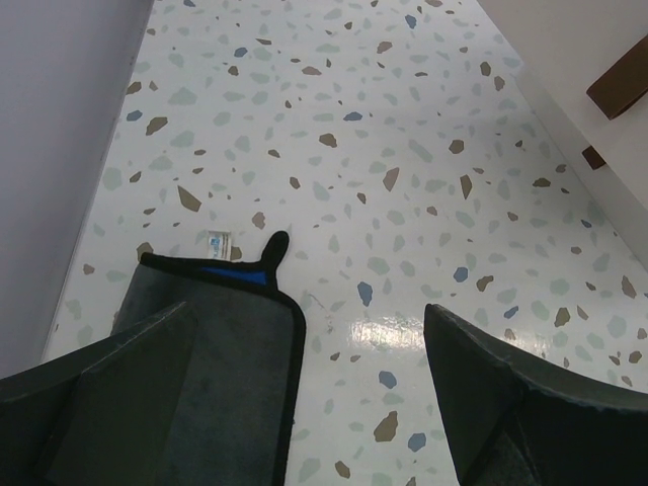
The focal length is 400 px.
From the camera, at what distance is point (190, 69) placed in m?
0.416

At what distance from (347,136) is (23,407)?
36.8 centimetres

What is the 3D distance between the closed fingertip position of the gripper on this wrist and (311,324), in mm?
190

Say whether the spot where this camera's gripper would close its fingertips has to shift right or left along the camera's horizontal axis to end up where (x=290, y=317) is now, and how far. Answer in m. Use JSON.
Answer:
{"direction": "left", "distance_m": 0.025}

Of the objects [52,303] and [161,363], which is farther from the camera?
[52,303]

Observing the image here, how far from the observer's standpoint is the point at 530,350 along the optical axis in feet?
1.103

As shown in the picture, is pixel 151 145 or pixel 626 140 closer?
pixel 626 140

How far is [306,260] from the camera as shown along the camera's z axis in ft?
1.156

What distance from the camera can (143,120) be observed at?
39.2 cm

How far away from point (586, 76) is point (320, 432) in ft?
0.971

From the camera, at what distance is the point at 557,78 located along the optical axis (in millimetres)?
233

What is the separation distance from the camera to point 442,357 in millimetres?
124

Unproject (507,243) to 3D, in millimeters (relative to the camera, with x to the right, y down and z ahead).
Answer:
(166, -3, 369)

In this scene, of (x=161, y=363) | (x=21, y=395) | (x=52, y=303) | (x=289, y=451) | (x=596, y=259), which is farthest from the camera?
(x=596, y=259)

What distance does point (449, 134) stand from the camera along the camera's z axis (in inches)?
16.00

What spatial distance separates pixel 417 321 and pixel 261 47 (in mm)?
334

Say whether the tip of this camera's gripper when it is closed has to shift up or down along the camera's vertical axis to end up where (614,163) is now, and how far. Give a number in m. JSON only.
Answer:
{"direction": "up", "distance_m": 0.072}

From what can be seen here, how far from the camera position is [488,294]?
1.152 feet

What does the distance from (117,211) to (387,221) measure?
0.813ft

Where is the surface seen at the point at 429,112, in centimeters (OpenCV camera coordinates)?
(10.4, -14.0, 41.4)

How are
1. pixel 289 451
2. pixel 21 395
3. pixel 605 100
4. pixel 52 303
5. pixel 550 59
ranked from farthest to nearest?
pixel 52 303, pixel 289 451, pixel 550 59, pixel 605 100, pixel 21 395

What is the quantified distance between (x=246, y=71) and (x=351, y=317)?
0.282 m

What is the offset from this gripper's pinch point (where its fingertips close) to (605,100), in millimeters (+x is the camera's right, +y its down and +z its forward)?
(151, -100, 54)

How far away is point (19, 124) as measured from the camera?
0.308 m

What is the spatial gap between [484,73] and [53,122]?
1.422 ft

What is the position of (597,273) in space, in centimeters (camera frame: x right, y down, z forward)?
(24.9, 2.6, 36.3)

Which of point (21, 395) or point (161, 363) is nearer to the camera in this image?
point (21, 395)
